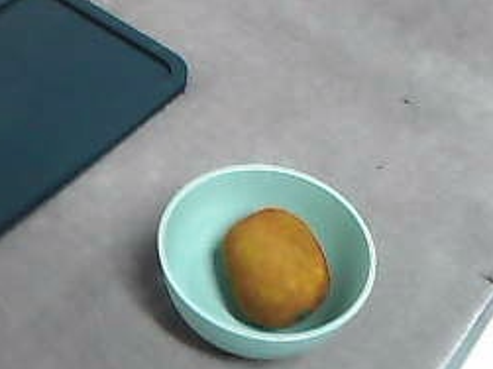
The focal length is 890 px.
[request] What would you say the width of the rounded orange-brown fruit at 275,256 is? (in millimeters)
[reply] 55 millimeters
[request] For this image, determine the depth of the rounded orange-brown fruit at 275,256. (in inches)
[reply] 19.6 inches
